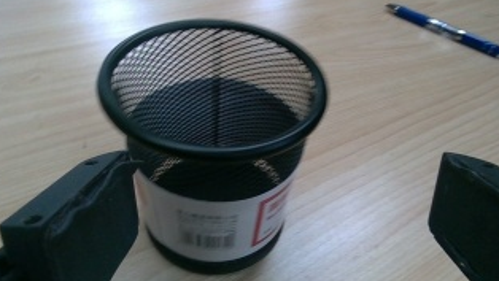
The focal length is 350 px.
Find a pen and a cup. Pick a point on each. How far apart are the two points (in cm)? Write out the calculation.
Pen: pixel (439, 26), depth ≈ 39.8 cm
Cup: pixel (221, 72), depth ≈ 16.8 cm
Difference across the image ≈ 25.6 cm
Depth difference = 39.8 - 16.8 = 23.0 cm
Total distance = √(difference across the image² + depth difference²) = √(25.6² + 23.0²) = 34.4 cm
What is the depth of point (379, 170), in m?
0.25
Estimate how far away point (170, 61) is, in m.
0.16
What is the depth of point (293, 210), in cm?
22.1
